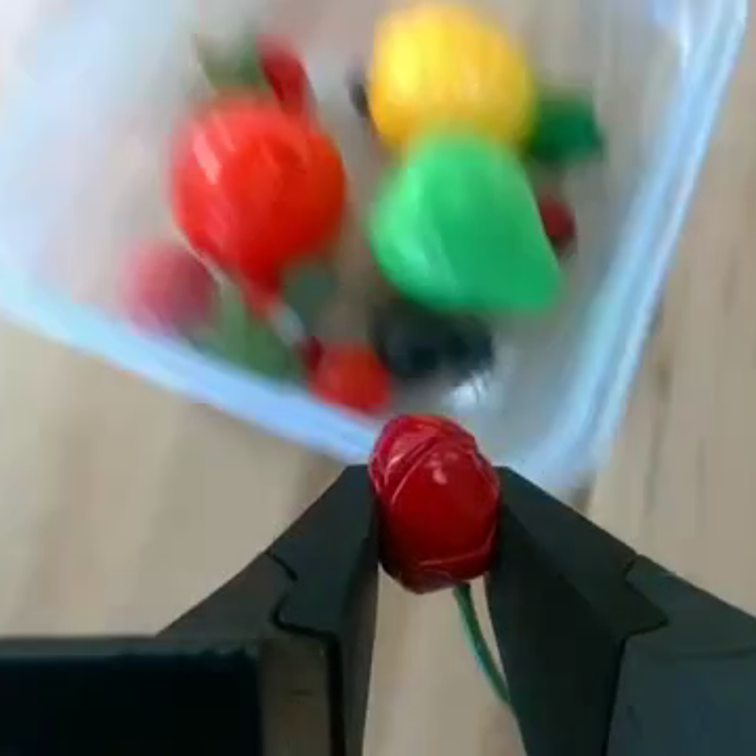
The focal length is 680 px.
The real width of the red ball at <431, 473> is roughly 0.7 inches.
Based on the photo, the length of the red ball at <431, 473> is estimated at 0.9 inches.
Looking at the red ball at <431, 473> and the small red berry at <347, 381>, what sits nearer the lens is the red ball.
